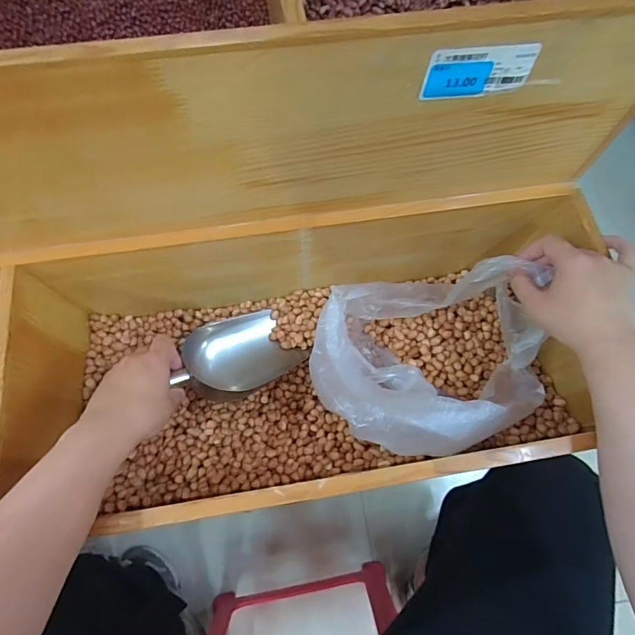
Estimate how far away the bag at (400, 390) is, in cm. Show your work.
Edges: (313, 341), (546, 340)
Physical span ≈ 27.2 cm
Apparent span = √((546 − 313)² + (341 − 340)²) = 233 px
Focal length ≈ 420 px
Depth = focal length × physical span / apparent span = 420 × 27.2 / 233 = 49.0 cm
